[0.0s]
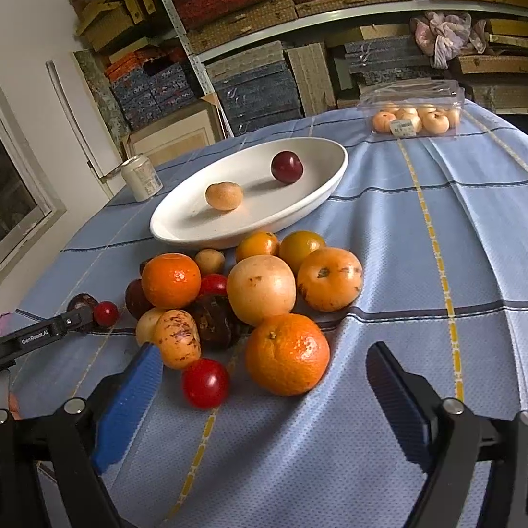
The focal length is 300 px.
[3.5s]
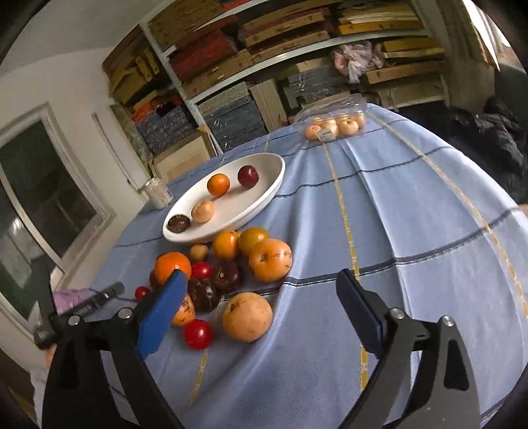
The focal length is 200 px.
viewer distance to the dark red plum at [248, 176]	35.7 cm
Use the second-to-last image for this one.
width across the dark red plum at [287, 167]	3.7 cm
